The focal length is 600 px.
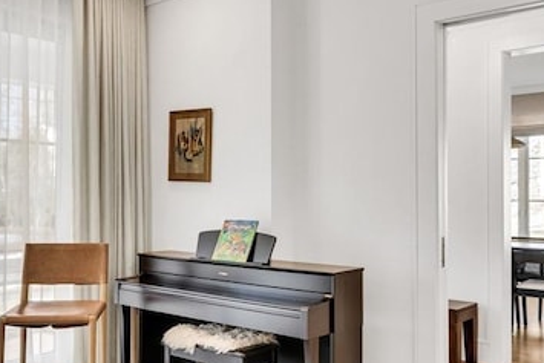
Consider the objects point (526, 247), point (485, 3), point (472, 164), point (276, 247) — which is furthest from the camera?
point (526, 247)

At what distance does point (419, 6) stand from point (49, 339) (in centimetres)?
295

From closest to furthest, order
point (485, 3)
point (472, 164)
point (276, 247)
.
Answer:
point (485, 3) < point (276, 247) < point (472, 164)

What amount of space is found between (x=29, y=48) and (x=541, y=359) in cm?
447

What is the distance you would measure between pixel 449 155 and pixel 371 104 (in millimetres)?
1833

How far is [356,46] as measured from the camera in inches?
137

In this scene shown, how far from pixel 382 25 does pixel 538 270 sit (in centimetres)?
402

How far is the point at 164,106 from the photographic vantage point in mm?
4143

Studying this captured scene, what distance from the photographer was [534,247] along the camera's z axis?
6.14m

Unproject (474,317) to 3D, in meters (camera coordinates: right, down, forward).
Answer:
(1.55, 1.05, 4.67)

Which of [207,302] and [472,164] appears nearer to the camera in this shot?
[207,302]

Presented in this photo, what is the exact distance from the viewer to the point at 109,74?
398cm

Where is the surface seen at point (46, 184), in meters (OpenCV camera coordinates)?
(-1.40, 0.02, 3.68)

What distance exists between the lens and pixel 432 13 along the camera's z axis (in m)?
3.19

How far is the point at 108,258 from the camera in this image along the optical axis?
11.6 ft

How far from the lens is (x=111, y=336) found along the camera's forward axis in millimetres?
3922

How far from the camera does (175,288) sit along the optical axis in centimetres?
340

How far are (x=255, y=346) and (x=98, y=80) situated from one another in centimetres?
203

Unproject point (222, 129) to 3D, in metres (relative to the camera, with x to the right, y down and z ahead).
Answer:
(-0.31, -0.33, 3.81)

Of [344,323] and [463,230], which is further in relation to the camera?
[463,230]

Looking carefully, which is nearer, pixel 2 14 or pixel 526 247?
pixel 2 14

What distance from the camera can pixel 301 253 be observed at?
3667mm

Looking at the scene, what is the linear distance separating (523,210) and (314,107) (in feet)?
18.2
